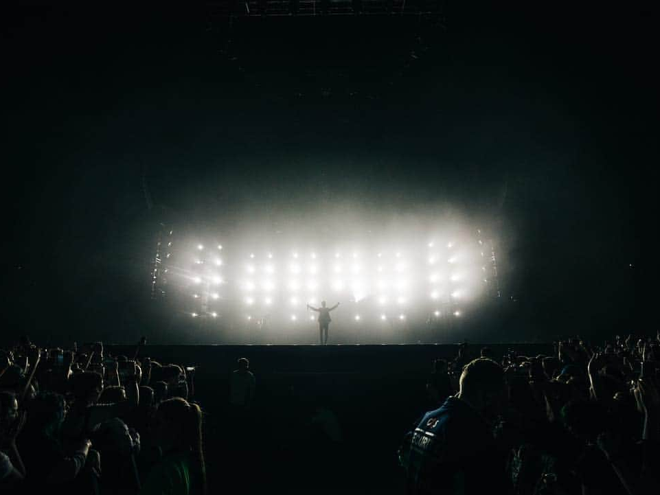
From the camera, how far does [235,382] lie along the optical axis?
7936 mm

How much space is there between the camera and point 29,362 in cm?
602

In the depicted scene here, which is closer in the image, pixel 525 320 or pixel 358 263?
pixel 525 320

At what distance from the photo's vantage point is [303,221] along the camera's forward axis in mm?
24447

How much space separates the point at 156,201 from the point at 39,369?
18.5 m

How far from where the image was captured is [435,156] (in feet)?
67.7

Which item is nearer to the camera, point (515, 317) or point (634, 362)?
point (634, 362)

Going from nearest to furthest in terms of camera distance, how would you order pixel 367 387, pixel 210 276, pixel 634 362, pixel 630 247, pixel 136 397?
pixel 136 397, pixel 634 362, pixel 367 387, pixel 630 247, pixel 210 276

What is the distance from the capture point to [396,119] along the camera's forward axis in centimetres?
1836

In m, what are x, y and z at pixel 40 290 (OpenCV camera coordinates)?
(-16.74, 2.46, 17.54)

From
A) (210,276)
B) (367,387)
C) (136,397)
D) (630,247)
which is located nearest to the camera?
(136,397)

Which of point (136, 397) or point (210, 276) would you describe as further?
point (210, 276)

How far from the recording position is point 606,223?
1765 centimetres

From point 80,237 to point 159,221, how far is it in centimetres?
467

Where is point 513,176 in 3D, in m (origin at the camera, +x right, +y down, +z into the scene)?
(11.59, -4.48, 19.74)

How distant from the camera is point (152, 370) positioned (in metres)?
6.67

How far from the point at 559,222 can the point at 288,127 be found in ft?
56.9

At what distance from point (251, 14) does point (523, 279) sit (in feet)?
65.7

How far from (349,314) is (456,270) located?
28.9ft

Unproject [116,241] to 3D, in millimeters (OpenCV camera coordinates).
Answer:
(-14054, -413, 20030)

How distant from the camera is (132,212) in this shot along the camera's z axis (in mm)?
20883

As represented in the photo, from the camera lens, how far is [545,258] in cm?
1902

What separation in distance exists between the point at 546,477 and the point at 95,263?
23553 mm
